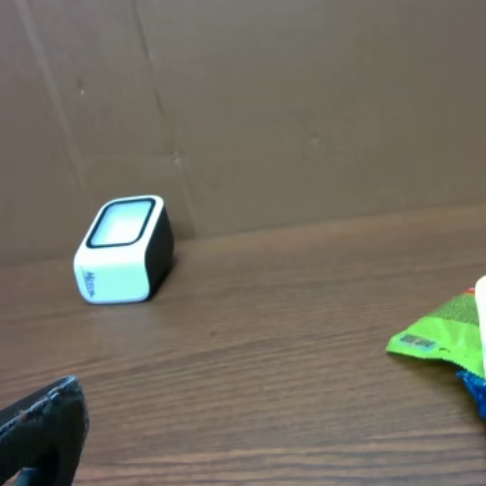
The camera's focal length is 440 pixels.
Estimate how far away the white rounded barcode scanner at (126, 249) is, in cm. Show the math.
Real size: about 11.1 cm
Endpoints: (78, 249), (173, 249)
Size in the image = 173 - 78 = 95 px
Depth = focal length * real size / size in the image = 440 * 11.1 / 95 = 51.4 cm
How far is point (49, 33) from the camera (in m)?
0.54
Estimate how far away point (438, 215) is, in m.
0.60
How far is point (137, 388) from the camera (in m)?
0.38
